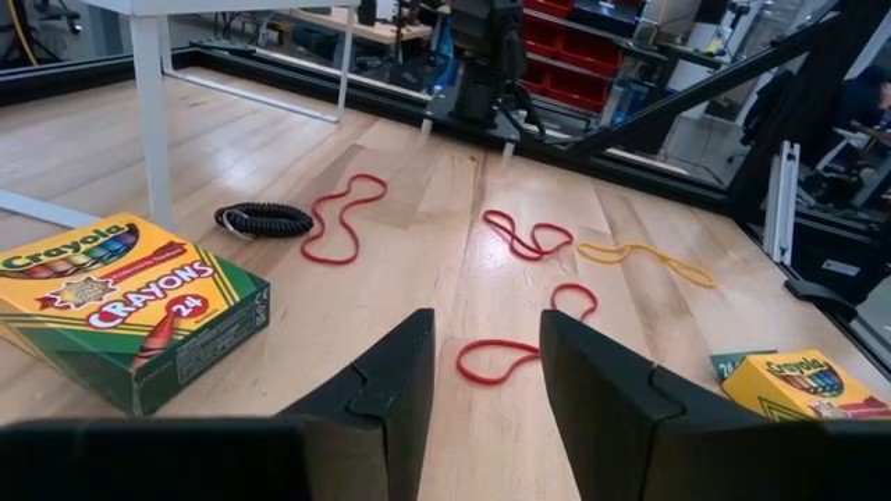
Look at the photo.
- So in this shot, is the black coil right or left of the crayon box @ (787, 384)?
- Left.
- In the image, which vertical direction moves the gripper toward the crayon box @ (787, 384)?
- Down.
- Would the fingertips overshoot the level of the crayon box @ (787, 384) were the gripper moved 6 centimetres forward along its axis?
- No.
